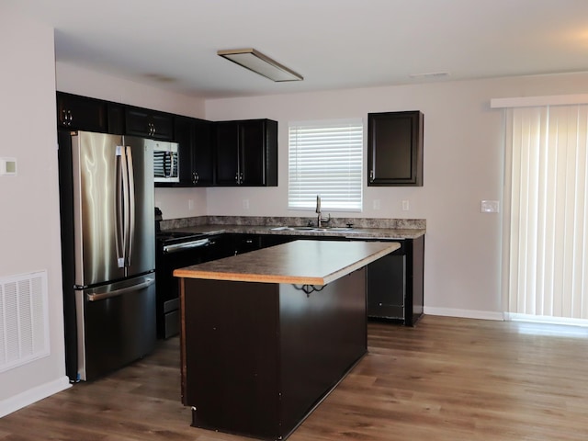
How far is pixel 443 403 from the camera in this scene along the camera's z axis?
3.43 metres

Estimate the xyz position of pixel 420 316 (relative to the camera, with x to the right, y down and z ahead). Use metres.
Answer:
(1.31, 0.99, 5.65)

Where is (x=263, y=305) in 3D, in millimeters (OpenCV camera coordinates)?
(-163, 450, 2898)

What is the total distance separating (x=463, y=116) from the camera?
5586mm

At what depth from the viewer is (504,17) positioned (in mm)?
3496

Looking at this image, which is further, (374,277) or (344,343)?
(374,277)

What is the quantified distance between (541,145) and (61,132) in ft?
14.0

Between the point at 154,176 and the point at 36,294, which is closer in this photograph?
the point at 36,294

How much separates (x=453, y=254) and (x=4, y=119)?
14.1 feet

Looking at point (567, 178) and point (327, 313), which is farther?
point (567, 178)

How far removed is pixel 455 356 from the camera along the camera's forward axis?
14.4 ft

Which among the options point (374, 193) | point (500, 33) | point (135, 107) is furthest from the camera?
point (374, 193)

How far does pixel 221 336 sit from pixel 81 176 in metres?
1.58

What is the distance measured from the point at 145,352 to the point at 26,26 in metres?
2.51

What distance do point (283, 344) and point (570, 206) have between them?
3.61m

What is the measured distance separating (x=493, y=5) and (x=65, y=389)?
12.2ft

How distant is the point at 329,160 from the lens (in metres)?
6.21

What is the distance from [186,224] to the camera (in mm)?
6344

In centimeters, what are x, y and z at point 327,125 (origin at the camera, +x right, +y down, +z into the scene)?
(38, -107, 616)

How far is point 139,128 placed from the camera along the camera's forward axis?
504 cm

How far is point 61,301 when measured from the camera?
3.75m

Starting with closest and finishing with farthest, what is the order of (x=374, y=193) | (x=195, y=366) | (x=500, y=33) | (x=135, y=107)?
1. (x=195, y=366)
2. (x=500, y=33)
3. (x=135, y=107)
4. (x=374, y=193)

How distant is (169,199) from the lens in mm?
5992
